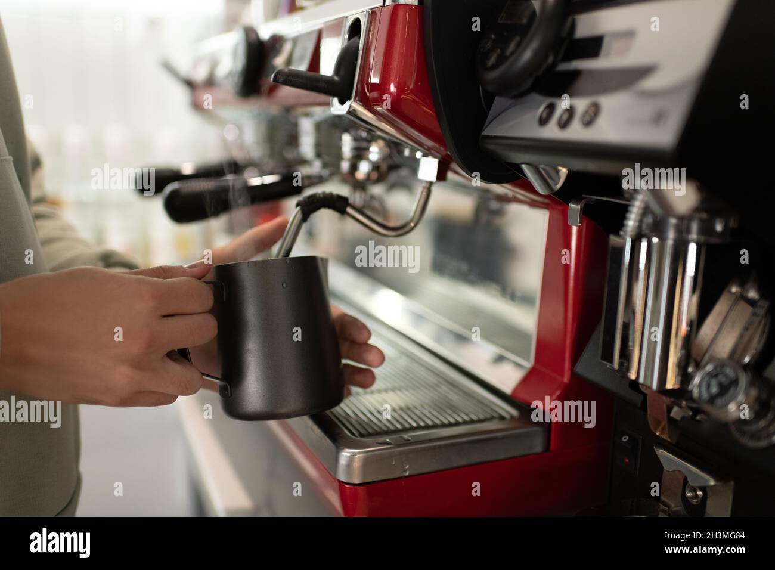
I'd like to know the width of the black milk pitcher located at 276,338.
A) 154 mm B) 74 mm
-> B) 74 mm
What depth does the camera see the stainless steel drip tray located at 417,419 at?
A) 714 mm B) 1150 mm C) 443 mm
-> A) 714 mm
